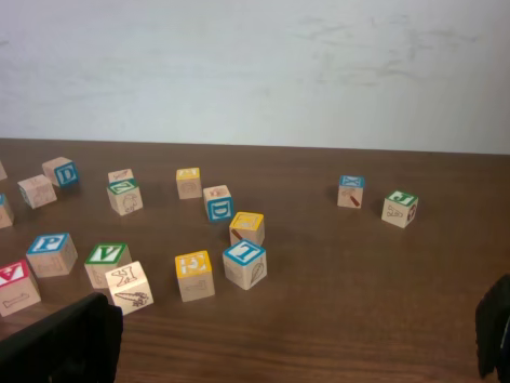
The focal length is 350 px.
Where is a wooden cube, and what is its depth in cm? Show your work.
Location: (10, 281)
Edge pixels: (4, 268), (20, 309)
Size in the image = √((20 − 4)² + (309 − 268)²) = 44 px
True size ≈ 4.0 cm
Distance = focal length × true size / size in the image = 350 × 4.0 / 44 = 31.8 cm
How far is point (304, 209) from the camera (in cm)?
46.0
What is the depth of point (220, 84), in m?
0.597
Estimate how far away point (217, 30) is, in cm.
55.5
